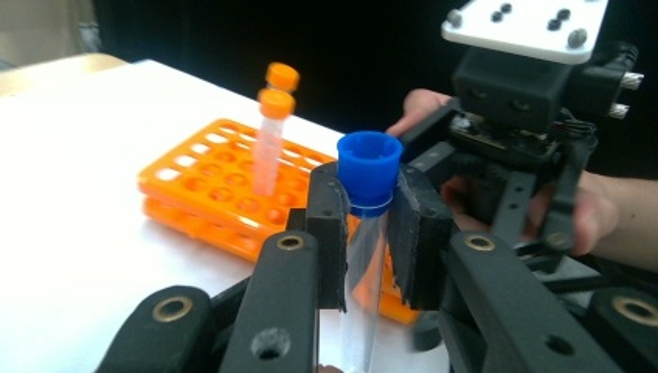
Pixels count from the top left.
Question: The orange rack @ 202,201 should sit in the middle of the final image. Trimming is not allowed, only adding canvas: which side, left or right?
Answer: Left

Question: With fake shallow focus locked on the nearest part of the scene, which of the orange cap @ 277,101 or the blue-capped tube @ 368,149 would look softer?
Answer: The orange cap

